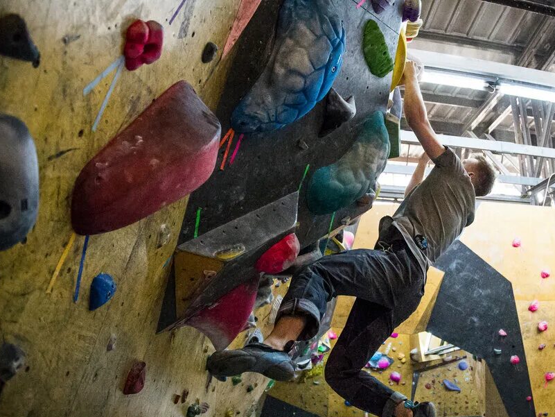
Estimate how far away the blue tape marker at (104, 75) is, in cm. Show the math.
Opposite edges: (82, 92), (123, 59)
Actual size across the line of sight ~ 8.2 cm
Size in pixels = sqrt((123 - 82)**2 + (92 - 59)**2) = 53 px
Focal length ~ 500 px
Distance = focal length * actual size / size in pixels = 500 * 8.2 / 53 = 77.4 cm
